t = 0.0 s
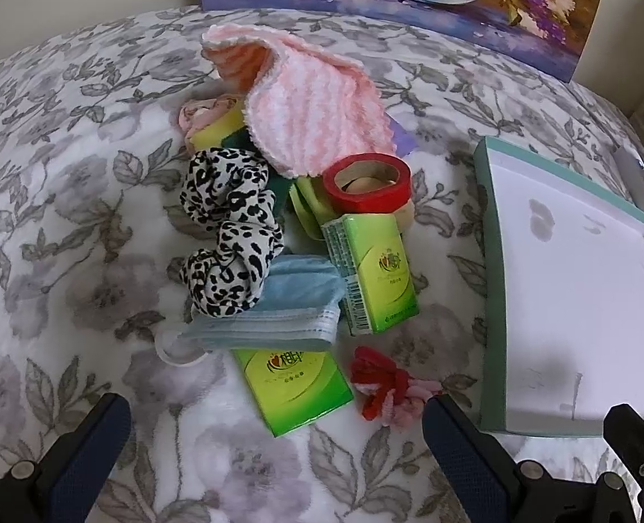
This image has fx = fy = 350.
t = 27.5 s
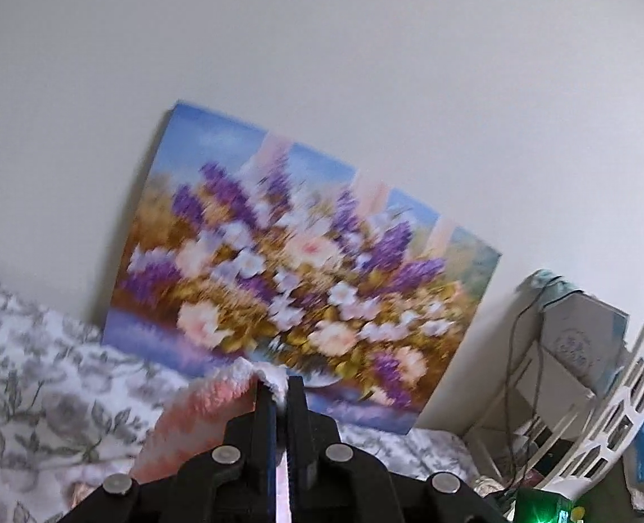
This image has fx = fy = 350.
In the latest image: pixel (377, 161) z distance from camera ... 52.2 cm
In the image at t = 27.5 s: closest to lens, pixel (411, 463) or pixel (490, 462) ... Pixel (411, 463)
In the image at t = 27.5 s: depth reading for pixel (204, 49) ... 42.7 cm
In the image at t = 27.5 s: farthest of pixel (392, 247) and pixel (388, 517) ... Pixel (392, 247)
